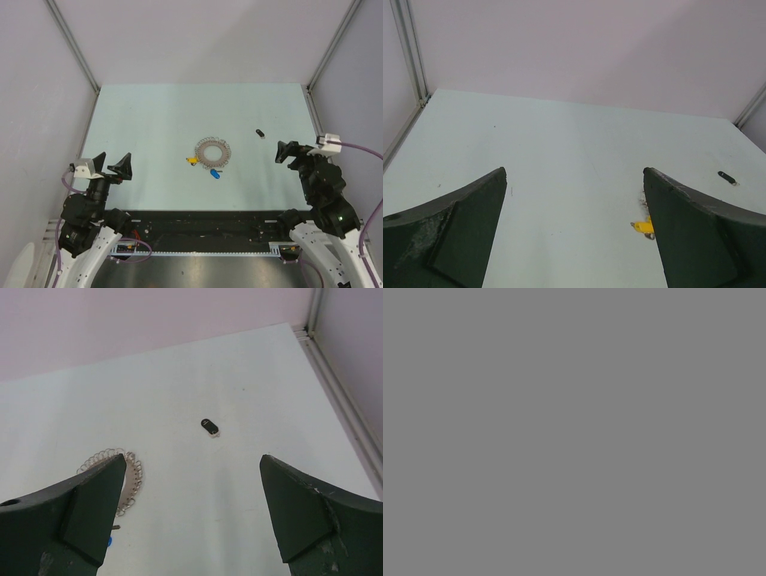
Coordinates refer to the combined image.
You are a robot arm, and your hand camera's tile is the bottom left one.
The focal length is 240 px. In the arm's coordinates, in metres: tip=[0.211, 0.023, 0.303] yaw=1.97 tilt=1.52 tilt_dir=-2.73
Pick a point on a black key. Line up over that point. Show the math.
Black key: pixel (209, 426)
Where the gripper would land: (232, 547)
Error right in the picture ≈ -0.026 m
Error up in the picture ≈ 0.242 m
Picture right, in the arm's axes = (cos(yaw), sin(yaw)) = (cos(1.97), sin(1.97)) = (-0.389, 0.921)
Picture up, in the arm's axes = (-sin(yaw), cos(yaw)) = (-0.921, -0.389)
Move = error right * picture right + error up * picture up = -0.026 * (-0.389, 0.921) + 0.242 * (-0.921, -0.389) = (-0.213, -0.118) m
New position = tip + move = (0.211, 0.023) + (-0.213, -0.118) = (-0.002, -0.095) m
Distance to move = sqrt((-0.213)^2 + (-0.118)^2) = 0.244 m
Lined up before the move (within 0.02 m)? 0.244 >= 0.02, so no
